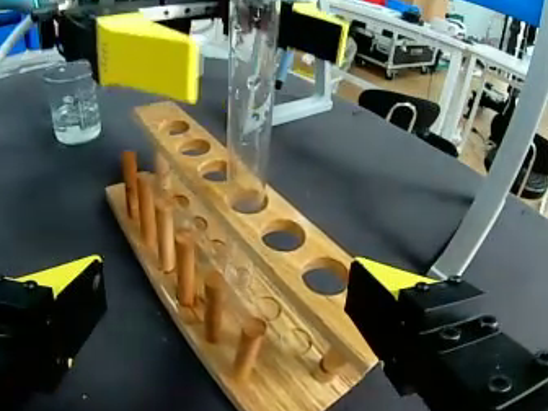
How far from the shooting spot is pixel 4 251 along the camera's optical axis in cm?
21.6

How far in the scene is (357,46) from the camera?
306.3cm

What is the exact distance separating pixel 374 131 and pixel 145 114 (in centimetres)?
31.7

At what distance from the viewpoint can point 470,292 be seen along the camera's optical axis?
0.258 feet

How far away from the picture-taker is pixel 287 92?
1.716 feet

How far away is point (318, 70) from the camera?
446 millimetres

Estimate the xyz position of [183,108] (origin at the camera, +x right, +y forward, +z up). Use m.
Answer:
(-0.122, 0.440, 0.130)

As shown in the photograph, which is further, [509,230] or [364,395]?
[509,230]

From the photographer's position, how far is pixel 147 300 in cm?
22.0

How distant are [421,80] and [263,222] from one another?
363.8 cm

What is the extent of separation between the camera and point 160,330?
0.20m

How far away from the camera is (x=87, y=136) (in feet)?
1.13

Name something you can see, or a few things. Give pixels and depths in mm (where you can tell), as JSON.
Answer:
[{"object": "beaker", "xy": [70, 101]}, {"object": "rack", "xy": [265, 387], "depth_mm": 174}]

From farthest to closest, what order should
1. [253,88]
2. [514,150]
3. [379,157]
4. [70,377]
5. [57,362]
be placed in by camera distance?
[379,157]
[514,150]
[70,377]
[253,88]
[57,362]

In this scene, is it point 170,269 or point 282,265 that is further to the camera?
point 170,269

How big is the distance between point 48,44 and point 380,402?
0.28m

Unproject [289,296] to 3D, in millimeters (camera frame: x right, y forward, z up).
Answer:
(7, 146, -39)

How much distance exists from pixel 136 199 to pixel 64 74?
0.684ft
